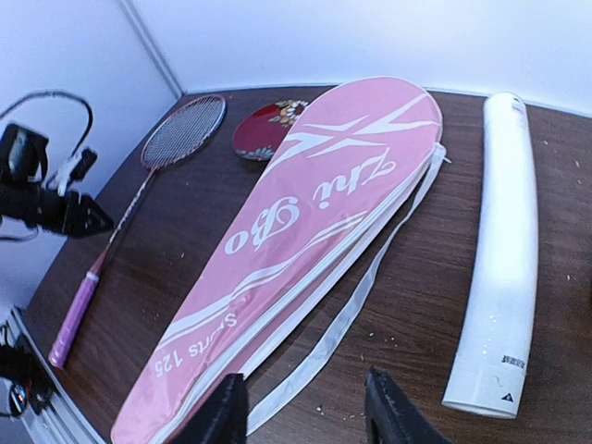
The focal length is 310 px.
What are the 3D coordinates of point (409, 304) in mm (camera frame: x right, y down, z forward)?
(110, 86, 298)

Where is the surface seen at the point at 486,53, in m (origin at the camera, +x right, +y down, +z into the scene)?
(0.312, -0.280, 0.412)

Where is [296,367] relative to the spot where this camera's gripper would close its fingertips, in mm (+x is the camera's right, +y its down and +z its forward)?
(-6, 94, 201)

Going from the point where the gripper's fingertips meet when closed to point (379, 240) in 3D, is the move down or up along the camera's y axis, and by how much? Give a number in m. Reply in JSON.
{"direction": "up", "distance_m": 0.031}

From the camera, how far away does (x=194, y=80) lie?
2.510ft

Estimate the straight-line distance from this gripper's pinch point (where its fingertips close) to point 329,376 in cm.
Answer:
21.3

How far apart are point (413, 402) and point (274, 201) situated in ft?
0.904

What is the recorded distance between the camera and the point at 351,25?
486 mm

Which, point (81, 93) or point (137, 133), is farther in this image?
point (137, 133)

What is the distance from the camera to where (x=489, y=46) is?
1.309 ft

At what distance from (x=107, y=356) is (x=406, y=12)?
0.706 m

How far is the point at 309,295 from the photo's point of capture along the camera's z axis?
321mm

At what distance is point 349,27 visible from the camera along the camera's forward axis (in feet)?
1.610

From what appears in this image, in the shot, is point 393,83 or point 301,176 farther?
point 393,83

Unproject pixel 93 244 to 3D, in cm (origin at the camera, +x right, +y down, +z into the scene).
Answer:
(-39.8, 4.7, 51.4)

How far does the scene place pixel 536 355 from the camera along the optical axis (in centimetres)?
22.3

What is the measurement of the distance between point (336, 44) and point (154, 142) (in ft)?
1.484

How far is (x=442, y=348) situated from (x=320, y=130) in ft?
1.098

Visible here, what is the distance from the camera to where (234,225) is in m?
0.401

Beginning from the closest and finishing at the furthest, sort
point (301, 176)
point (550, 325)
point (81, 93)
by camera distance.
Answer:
point (550, 325), point (301, 176), point (81, 93)

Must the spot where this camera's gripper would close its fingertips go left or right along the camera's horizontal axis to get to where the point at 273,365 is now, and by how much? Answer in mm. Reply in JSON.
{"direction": "left", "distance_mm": 30}

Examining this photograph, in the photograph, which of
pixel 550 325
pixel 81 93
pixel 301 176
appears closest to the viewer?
pixel 550 325

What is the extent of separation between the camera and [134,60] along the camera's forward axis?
67.5 cm

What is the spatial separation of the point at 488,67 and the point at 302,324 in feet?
1.653

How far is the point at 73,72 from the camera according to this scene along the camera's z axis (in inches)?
21.18

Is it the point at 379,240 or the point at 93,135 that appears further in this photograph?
the point at 93,135

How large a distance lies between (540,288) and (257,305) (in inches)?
11.82
